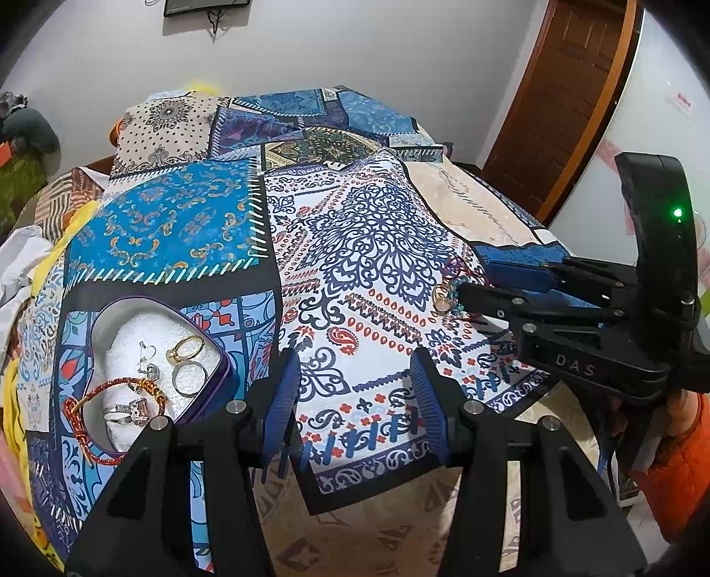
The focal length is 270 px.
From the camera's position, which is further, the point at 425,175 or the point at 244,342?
the point at 425,175

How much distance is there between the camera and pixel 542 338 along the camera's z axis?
0.313 feet

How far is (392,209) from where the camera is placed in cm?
21.4

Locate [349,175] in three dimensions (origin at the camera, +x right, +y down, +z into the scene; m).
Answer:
(-0.007, -0.125, 0.290)

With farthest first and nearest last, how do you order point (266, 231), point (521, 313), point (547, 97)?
1. point (547, 97)
2. point (266, 231)
3. point (521, 313)

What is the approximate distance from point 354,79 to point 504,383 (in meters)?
1.59

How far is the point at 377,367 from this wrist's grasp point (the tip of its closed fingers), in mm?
14

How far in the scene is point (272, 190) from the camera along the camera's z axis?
263 millimetres

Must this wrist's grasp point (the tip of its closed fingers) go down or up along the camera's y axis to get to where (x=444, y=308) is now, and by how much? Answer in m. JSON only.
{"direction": "up", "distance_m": 0.020}

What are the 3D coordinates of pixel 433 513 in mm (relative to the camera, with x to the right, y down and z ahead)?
(31, 90, 76)

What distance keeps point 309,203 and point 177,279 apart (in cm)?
14.7

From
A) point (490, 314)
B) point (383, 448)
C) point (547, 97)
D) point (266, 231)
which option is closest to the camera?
point (383, 448)

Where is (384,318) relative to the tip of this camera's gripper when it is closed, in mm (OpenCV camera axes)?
(16, -16, 24)

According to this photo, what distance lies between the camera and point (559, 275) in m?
0.15

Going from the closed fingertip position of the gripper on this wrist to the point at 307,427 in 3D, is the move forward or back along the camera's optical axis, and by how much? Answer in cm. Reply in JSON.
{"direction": "back", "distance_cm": 2.4}

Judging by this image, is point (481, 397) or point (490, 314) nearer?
point (481, 397)

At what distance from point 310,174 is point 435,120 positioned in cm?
173.4

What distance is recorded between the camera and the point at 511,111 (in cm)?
151.4

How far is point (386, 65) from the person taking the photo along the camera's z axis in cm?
114.7

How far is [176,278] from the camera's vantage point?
18.7 cm

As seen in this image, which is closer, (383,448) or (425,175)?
(383,448)

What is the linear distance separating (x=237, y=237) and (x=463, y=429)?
0.733ft

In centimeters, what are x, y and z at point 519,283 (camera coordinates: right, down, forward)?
(11.9, -0.2, 17.2)

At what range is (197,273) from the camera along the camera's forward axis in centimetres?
19.5

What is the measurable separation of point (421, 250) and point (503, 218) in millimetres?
197

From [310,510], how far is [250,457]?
1.66 inches

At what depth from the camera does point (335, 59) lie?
1.05 meters
